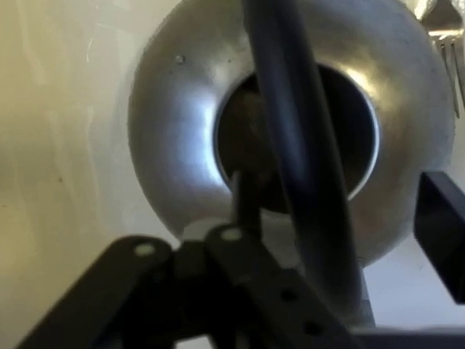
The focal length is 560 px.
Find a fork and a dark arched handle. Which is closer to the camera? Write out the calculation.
Fork: at (440, 19), depth ≈ 36.1 cm
Dark arched handle: at (288, 76), depth ≈ 16.3 cm
Comparison: 16.3 < 36.1
Closer: dark arched handle
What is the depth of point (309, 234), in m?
0.167
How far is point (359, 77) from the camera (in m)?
0.261
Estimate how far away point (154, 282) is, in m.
0.110
